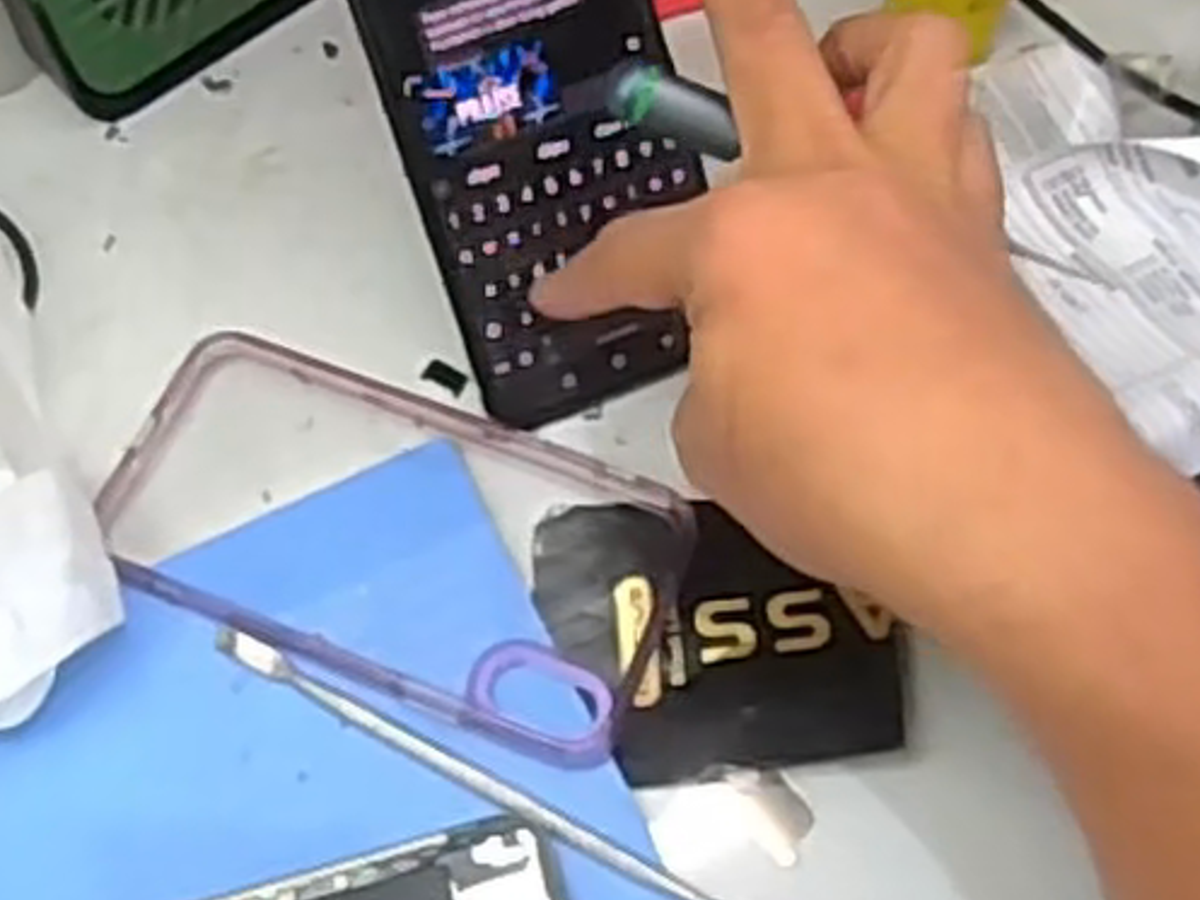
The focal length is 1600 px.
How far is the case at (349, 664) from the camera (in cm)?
41.7
